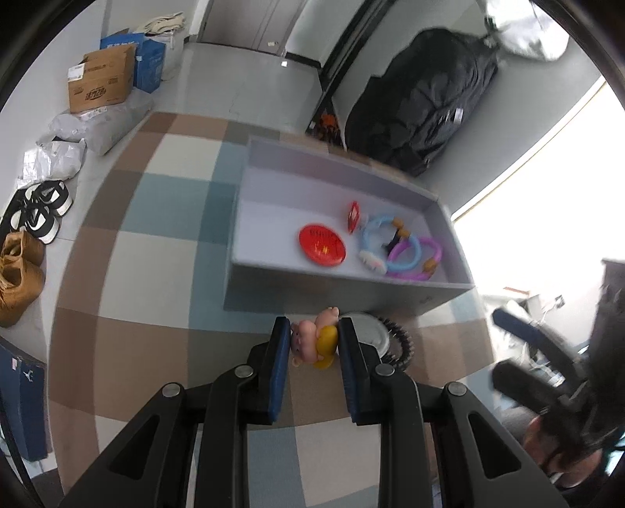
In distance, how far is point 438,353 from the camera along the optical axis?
0.200m

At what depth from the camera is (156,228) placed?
146 millimetres

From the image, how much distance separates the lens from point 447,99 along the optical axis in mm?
322

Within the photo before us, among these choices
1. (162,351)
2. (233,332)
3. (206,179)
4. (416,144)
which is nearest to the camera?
(162,351)

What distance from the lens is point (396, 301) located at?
0.160 m

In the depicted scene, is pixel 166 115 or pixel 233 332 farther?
pixel 166 115

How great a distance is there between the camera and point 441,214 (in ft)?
0.663

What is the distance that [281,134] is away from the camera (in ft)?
0.846

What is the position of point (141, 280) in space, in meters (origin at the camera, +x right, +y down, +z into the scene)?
(-0.110, 0.009, 0.127)

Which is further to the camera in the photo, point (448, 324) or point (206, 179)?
point (448, 324)

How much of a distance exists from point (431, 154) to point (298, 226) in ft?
1.336

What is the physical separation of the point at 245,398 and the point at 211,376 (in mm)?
67

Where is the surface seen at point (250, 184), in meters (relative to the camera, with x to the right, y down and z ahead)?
(-0.048, -0.064, 0.174)

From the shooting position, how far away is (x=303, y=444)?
12.2cm

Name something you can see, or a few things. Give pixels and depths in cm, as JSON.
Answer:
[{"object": "grey box", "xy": [343, 290], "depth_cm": 13.1}]

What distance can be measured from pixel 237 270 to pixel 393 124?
48.5 cm

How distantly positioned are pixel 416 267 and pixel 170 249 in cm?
20.1

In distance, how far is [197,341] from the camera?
5.06 inches
